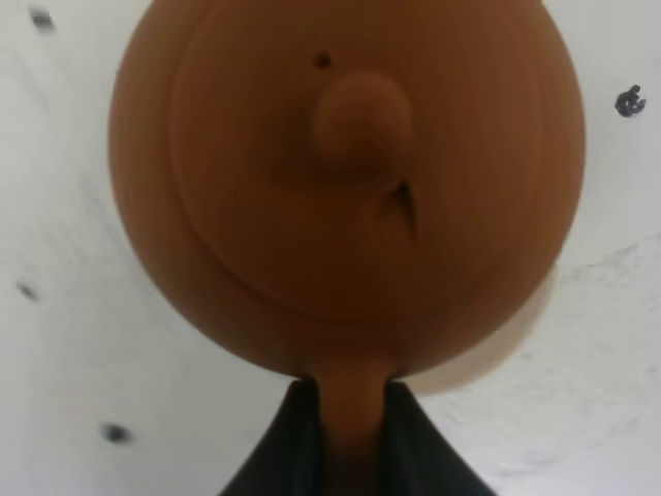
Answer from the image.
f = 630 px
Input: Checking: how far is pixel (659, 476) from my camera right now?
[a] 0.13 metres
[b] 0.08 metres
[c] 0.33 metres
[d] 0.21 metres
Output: d
